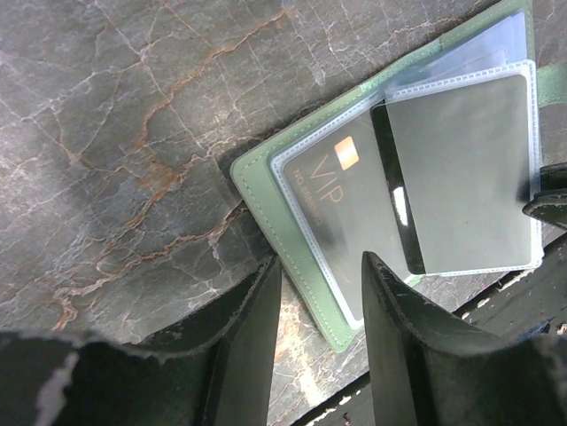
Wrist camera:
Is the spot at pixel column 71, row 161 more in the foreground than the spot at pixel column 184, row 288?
Yes

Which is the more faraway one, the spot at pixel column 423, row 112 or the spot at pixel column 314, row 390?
spot at pixel column 314, row 390

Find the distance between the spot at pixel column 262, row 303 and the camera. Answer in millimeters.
102

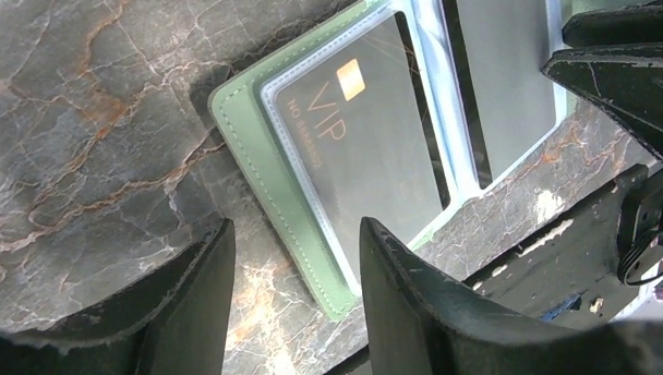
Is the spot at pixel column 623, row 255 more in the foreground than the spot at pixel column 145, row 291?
No

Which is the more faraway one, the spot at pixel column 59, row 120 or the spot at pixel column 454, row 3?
spot at pixel column 454, row 3

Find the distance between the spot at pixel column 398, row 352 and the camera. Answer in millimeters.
89

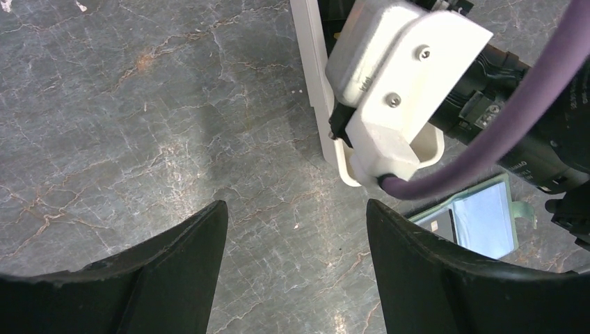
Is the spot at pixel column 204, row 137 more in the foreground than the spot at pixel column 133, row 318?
No

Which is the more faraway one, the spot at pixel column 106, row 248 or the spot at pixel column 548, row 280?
spot at pixel column 106, row 248

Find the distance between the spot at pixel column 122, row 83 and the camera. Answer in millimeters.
245

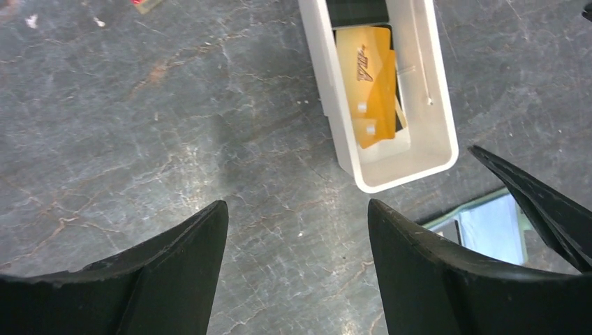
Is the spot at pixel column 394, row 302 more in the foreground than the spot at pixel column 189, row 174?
Yes

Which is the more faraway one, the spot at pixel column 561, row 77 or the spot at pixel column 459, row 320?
spot at pixel column 561, row 77

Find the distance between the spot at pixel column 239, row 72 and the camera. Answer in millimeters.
275

